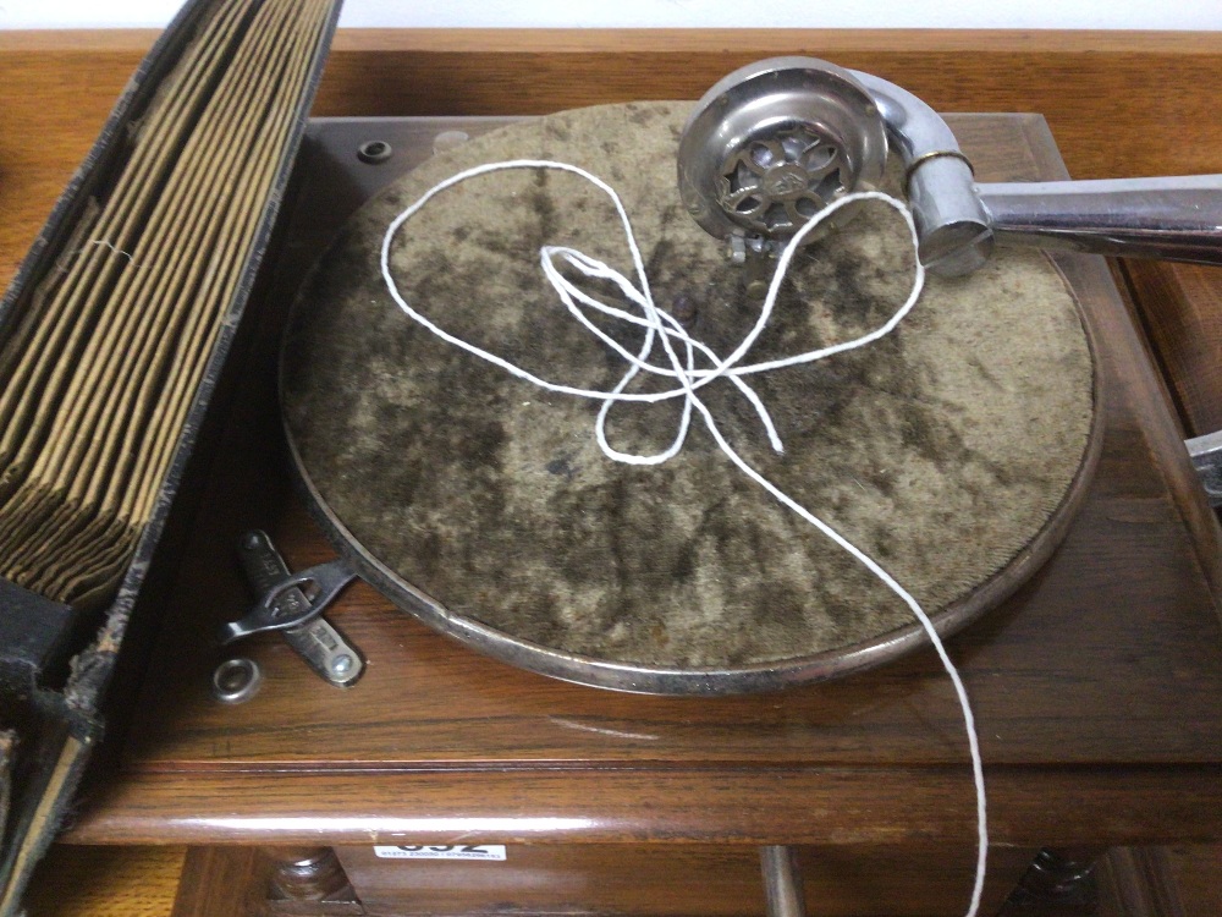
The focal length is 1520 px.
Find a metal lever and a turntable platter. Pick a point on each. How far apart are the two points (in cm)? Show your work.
Metal lever: pixel (297, 609), depth ≈ 45.6 cm
Turntable platter: pixel (684, 525), depth ≈ 45.1 cm
Offset in the image plane ≈ 11.9 cm
Depth offset = 45.6 - 45.1 = 0.5 cm
Distance = √(offset in the image plane² + depth offset²) = √(11.9² + 0.5²) = 11.9 cm
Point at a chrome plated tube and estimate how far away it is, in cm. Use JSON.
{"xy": [934, 182], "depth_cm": 48.8}
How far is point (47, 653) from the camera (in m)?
0.386
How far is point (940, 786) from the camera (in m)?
0.429
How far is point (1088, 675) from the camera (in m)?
0.445
